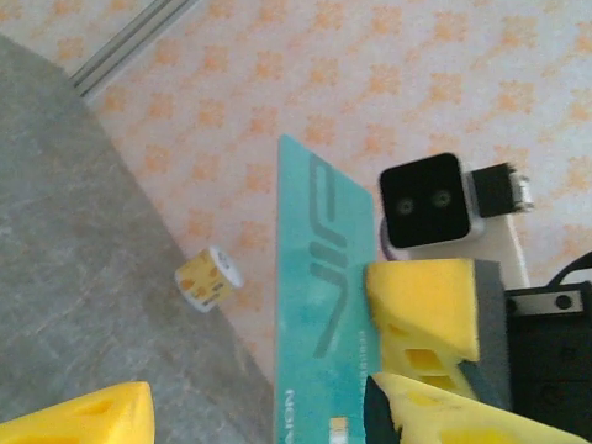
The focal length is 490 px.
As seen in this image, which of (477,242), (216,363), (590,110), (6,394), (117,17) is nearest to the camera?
(477,242)

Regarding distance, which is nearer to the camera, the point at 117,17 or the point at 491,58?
the point at 491,58

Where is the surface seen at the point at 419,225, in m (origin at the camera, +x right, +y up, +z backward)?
(0.058, -0.002, -0.235)

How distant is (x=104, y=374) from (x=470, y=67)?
64.2cm

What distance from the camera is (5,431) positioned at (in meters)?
0.068

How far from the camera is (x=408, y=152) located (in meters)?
0.741

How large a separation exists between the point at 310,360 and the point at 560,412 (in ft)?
0.344

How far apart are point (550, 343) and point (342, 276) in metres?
0.098

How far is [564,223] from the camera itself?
69.3 centimetres

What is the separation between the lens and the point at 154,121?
0.830 metres

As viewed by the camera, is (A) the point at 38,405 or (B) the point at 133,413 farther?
(A) the point at 38,405

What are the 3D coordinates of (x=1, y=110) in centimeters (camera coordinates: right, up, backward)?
(-34.1, 13.0, -53.4)

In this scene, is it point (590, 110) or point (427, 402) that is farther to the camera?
point (590, 110)

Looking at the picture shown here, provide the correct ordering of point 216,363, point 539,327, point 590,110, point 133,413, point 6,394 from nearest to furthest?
point 133,413 < point 539,327 < point 6,394 < point 216,363 < point 590,110

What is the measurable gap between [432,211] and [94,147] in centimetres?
60.5

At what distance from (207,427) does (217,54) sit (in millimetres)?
591

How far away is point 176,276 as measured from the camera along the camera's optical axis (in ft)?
2.163

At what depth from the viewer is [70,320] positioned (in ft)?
1.341

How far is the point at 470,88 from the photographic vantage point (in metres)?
0.730

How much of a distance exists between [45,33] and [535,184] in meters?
0.766

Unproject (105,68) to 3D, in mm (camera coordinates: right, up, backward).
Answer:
(-336, 271, -829)

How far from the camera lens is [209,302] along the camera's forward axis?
0.656 m

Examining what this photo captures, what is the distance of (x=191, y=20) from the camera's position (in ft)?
2.711
